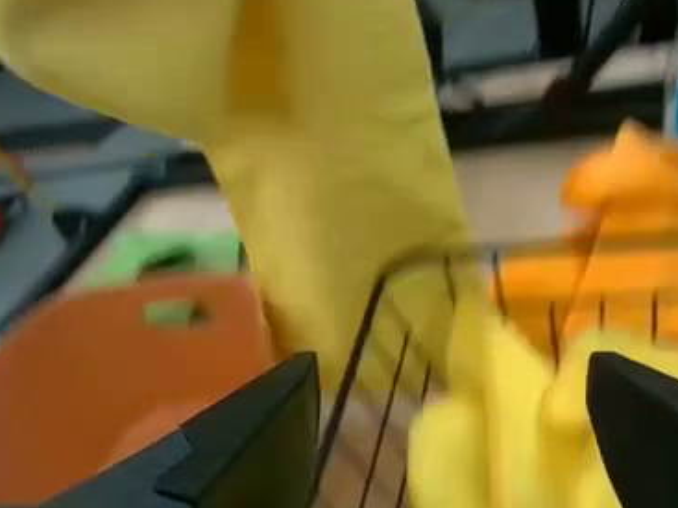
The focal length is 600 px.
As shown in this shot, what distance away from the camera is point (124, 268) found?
619mm

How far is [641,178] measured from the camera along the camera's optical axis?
1.274 ft

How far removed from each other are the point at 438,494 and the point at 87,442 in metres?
0.28

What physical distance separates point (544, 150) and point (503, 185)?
0.07 m

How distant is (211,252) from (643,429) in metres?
0.56

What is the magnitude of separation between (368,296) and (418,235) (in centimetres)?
4.1

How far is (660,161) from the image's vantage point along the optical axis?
0.40 metres

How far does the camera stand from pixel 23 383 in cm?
40.0

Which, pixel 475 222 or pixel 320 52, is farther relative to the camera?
pixel 475 222

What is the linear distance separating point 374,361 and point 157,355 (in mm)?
197

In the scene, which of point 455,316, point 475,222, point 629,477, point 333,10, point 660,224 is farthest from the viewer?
point 475,222

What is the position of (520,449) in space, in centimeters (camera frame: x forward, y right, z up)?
(24.5, 7.7, -8.4)

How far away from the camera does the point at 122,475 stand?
67mm

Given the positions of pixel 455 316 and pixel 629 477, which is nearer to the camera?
pixel 629 477

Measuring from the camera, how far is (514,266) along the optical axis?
1.319ft

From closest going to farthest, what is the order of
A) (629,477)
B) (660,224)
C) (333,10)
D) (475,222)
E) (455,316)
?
(629,477), (333,10), (455,316), (660,224), (475,222)

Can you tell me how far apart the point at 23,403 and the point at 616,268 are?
0.39m

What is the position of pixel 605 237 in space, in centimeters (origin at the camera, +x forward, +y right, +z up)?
(38.7, 17.9, 1.1)

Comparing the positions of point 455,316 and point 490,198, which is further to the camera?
point 490,198

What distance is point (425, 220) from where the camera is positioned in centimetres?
29.6

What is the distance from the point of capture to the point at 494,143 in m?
0.62

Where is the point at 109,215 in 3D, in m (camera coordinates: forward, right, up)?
(0.778, -0.282, 0.047)

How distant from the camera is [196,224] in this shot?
2.344 ft
